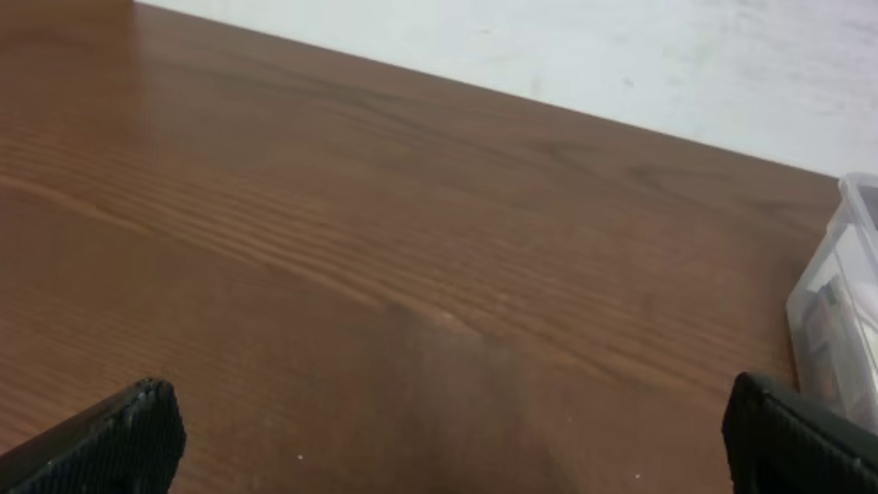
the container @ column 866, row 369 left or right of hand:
right
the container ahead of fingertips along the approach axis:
5.5 inches
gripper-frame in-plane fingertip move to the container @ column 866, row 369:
right: 8.1 inches, down: 4.7 inches
